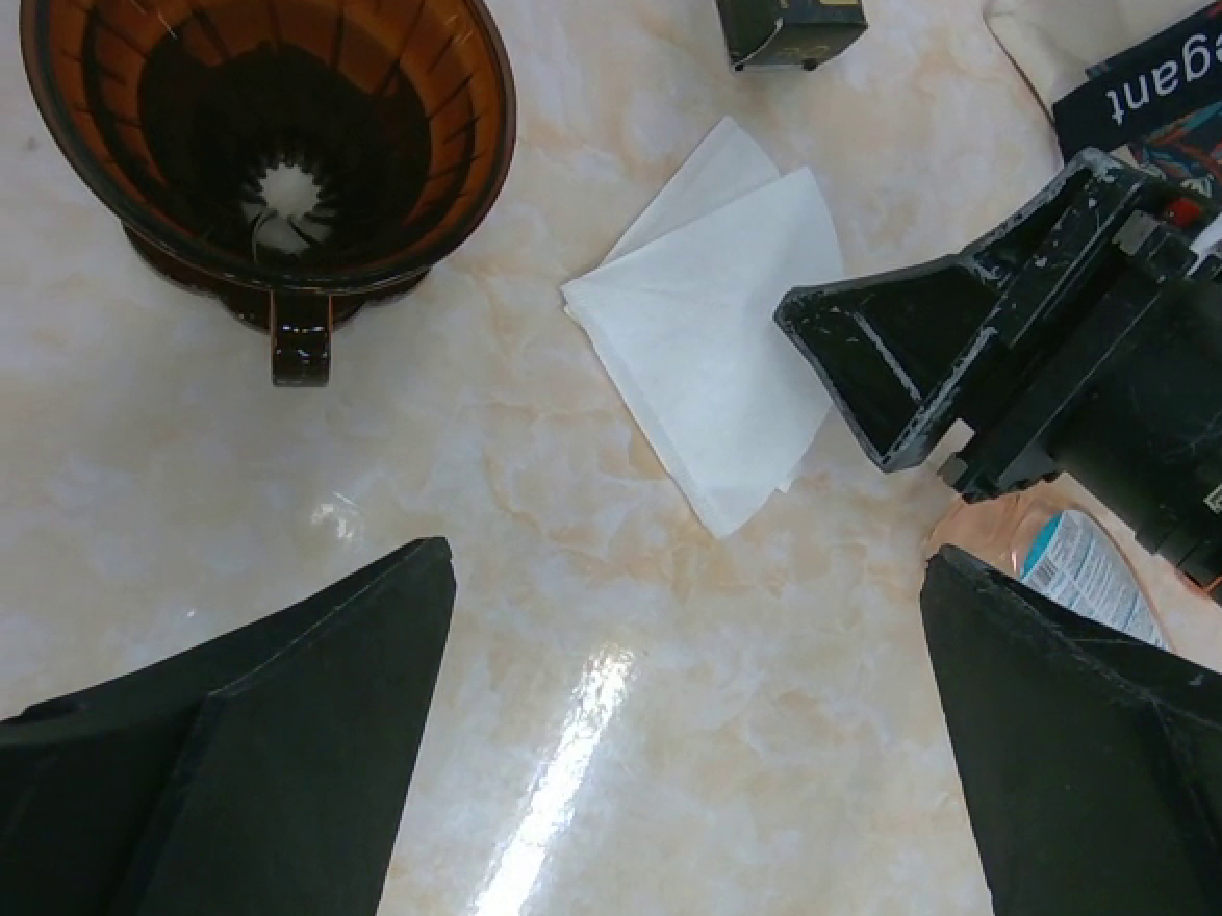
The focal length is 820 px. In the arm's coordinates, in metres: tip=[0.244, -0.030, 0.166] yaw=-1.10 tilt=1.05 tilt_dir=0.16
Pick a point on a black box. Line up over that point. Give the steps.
Black box: at (794, 13)
Where the gripper would land: (478, 555)
Offset right in the picture ≈ 0.104 m
Offset up in the picture ≈ 0.206 m
Picture right, in the arm's axes = (cos(yaw), sin(yaw)) = (cos(-1.10), sin(-1.10)) = (0.454, -0.891)
Picture up, in the arm's axes = (-sin(yaw), cos(yaw)) = (0.891, 0.454)
Move = offset right * picture right + offset up * picture up = 0.104 * (0.454, -0.891) + 0.206 * (0.891, 0.454) = (0.231, 0.001) m
New position = tip + move = (0.244, -0.030) + (0.231, 0.001) = (0.475, -0.029) m
Distance to move = sqrt(0.231^2 + 0.001^2) = 0.231 m
Already lined up (within 0.02 m)? 0.231 >= 0.02, so no
